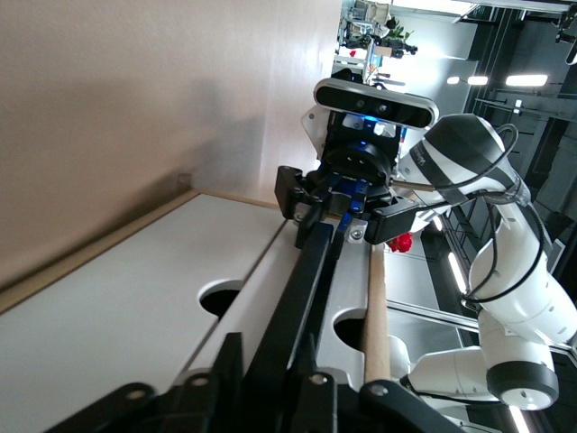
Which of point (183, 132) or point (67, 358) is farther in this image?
point (183, 132)

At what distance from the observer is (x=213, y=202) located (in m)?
0.36

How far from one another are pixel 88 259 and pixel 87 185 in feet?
0.16

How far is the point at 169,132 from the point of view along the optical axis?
0.31 m

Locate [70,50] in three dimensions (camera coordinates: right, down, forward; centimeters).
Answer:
(-12.6, -9.7, 19.7)

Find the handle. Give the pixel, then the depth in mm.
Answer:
(306, 271), 194 mm

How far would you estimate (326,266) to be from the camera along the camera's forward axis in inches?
9.41

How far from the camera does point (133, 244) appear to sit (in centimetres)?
26.0

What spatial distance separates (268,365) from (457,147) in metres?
0.36

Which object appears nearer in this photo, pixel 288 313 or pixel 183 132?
pixel 288 313

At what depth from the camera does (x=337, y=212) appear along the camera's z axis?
293 millimetres

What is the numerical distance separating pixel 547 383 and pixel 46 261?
593 millimetres

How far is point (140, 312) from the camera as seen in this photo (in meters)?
0.20

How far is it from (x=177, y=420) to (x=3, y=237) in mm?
157

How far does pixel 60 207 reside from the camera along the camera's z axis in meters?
0.21

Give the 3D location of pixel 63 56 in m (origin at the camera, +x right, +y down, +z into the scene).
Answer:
(-0.127, -0.092, 0.194)

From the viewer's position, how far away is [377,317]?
20.8 centimetres

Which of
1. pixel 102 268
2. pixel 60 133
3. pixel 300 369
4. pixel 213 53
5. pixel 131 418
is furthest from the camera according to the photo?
pixel 213 53
